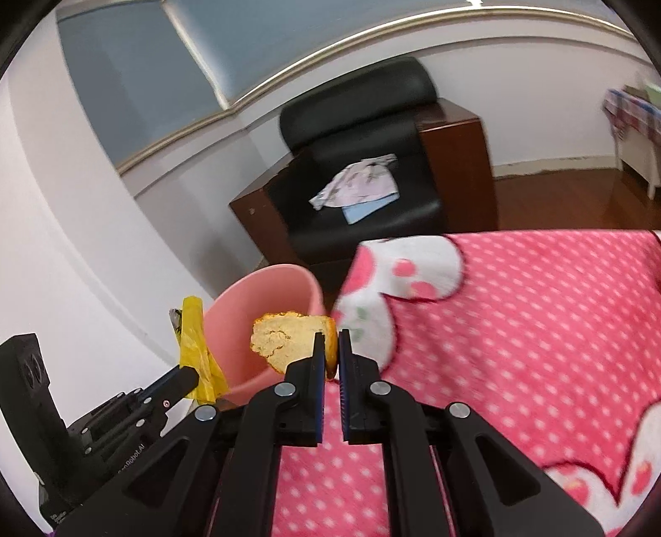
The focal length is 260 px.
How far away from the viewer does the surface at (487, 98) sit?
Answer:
approximately 930 mm
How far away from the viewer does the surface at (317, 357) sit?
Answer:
approximately 100 mm
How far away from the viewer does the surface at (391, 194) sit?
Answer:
approximately 768 mm
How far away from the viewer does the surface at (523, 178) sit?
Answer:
approximately 1104 mm
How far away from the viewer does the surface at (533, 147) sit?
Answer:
approximately 994 mm
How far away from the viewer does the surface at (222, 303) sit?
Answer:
approximately 407 mm
